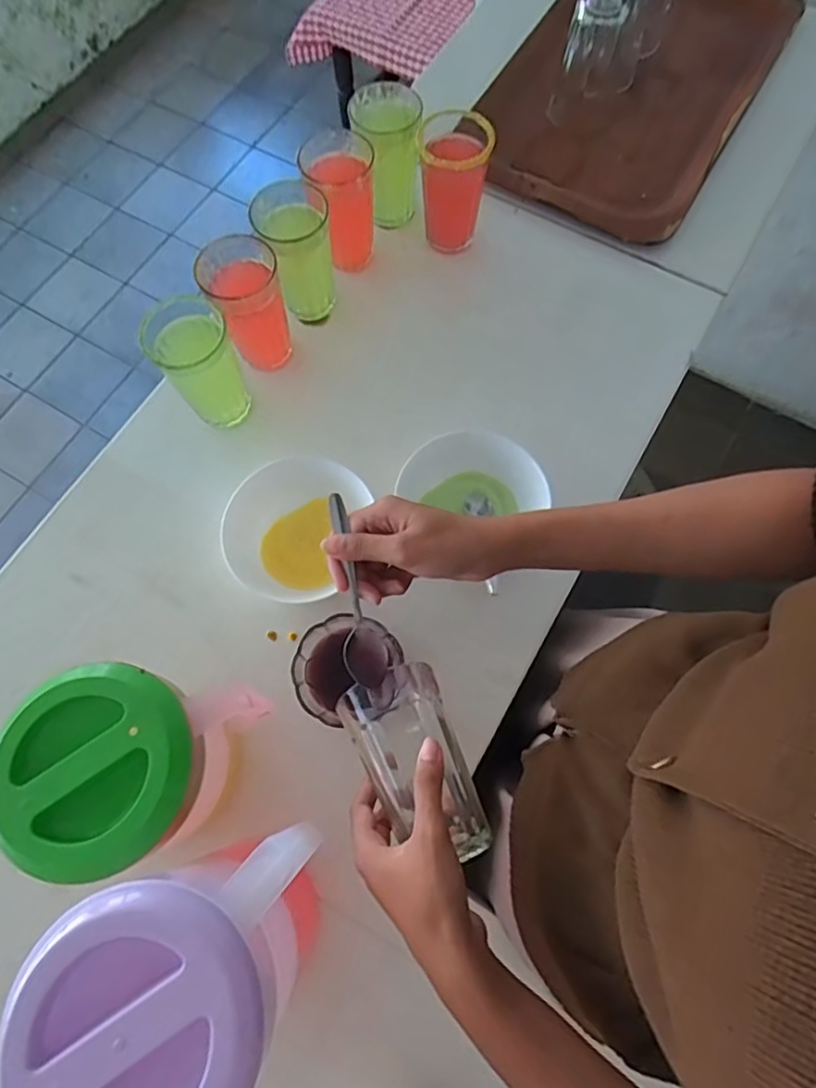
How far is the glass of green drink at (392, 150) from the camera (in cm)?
69.9
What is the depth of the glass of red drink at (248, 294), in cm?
62.1
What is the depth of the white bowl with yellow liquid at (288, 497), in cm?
58.5
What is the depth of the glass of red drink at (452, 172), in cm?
68.0
